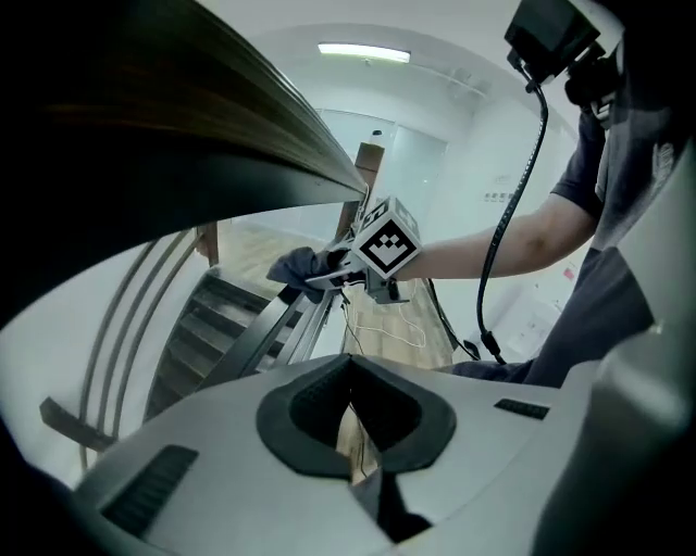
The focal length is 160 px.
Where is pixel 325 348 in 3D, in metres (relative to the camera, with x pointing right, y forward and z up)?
(-0.148, 1.008, -0.462)

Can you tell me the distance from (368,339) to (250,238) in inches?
91.70

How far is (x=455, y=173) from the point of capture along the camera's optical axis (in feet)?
7.266

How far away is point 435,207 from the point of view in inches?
99.64

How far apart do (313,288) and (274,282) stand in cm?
147.4

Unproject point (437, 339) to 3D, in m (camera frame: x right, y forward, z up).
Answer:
(0.882, 1.453, -0.620)

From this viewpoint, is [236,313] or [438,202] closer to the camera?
[236,313]

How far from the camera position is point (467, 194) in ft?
5.942

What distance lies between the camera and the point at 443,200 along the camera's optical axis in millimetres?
2441

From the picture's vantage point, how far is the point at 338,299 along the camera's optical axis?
3.433 feet

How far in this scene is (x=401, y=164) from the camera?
2352mm

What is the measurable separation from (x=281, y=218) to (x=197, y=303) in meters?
2.250

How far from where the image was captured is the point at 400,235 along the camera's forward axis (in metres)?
0.182

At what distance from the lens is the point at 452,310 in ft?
5.461

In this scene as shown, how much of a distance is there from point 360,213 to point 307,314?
59.7cm

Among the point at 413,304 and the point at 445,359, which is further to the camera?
the point at 413,304

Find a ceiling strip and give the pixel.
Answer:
(364,51)

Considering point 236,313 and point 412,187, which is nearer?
point 236,313
